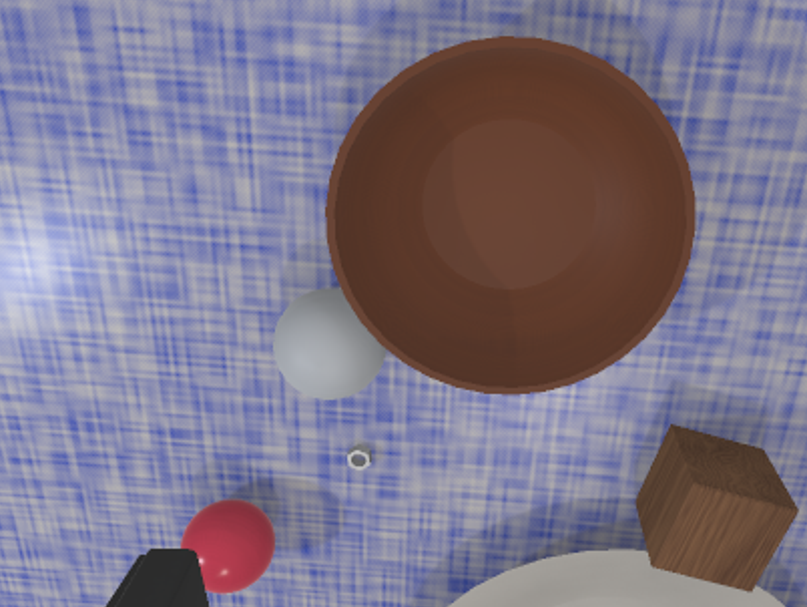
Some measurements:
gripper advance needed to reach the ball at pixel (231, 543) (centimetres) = 15
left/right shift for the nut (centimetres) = left by 7
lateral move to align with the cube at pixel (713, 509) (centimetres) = right by 7
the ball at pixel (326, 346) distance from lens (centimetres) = 25
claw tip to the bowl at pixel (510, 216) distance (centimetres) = 18
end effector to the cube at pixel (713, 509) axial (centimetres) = 14
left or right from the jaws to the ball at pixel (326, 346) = left
